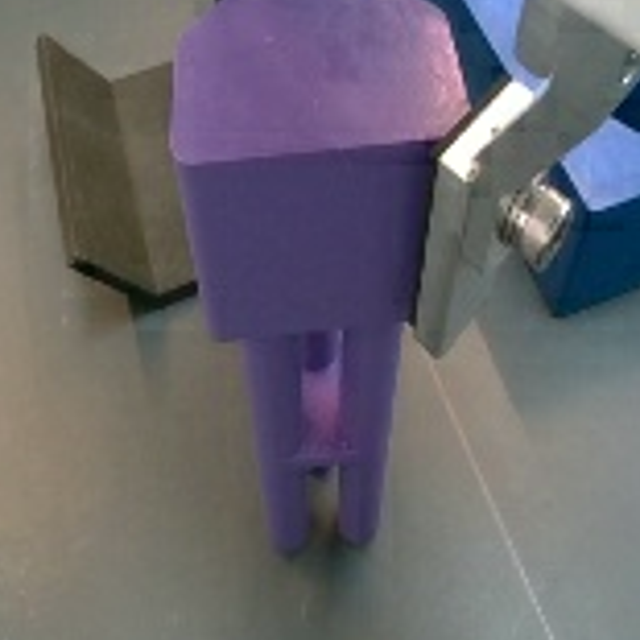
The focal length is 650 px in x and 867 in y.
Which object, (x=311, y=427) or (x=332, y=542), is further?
(x=332, y=542)

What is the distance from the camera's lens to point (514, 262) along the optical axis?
29.2 cm

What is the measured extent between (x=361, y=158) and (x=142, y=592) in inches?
6.22

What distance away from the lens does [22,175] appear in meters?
0.33

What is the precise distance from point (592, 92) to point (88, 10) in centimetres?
36.1

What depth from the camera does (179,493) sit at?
0.24m

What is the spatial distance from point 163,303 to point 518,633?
0.17 m

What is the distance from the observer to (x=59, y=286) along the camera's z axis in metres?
0.29

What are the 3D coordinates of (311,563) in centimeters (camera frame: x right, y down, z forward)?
(-0.3, 6.6, 23.1)

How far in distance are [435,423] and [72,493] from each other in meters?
0.14

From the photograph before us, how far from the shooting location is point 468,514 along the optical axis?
0.24 metres

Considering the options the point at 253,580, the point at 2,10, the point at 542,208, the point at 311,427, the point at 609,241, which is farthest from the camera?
the point at 2,10

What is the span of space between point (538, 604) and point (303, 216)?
0.491ft

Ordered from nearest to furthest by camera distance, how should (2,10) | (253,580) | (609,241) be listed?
(253,580) < (609,241) < (2,10)

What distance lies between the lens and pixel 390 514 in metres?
0.24

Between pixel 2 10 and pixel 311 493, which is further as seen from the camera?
pixel 2 10

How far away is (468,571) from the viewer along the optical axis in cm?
22.8

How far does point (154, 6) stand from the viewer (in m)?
0.39

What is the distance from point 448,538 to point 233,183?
14.9 cm

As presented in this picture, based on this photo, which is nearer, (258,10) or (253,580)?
(258,10)

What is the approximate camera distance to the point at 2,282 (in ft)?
0.96

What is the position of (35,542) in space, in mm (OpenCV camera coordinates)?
(-106, 62, 237)

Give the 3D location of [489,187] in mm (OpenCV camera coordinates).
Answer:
(30, -18, 115)
